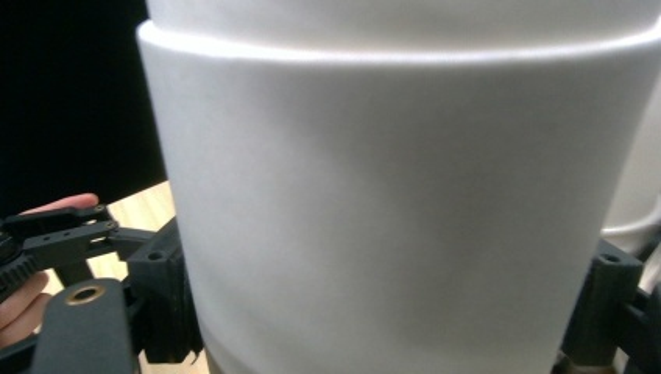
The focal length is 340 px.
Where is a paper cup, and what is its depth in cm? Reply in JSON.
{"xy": [390, 194], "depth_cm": 4.1}
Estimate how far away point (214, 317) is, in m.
0.062
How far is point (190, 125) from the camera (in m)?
0.046
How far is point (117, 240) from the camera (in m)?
0.210
